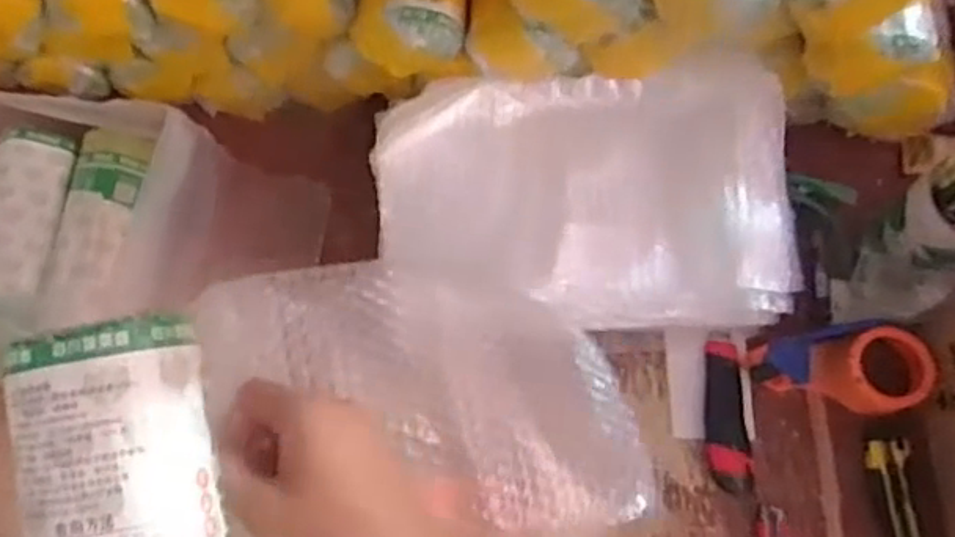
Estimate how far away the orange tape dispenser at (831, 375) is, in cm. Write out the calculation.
Opposite edges: (749, 369), (938, 369)
True size across the line of sight: about 17.5 cm
Size in pixels = 938 - 749 = 189 px
Focal length: about 890 px
Depth = focal length * true size / size in pixels = 890 * 17.5 / 189 = 82.4 cm
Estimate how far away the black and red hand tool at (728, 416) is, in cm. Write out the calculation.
Opposite edges: (728, 339), (728, 492)
True size across the line of sight: about 14.5 cm
Size in pixels = 492 - 339 = 153 px
Depth = focal length * true size / size in pixels = 890 * 14.5 / 153 = 84.3 cm
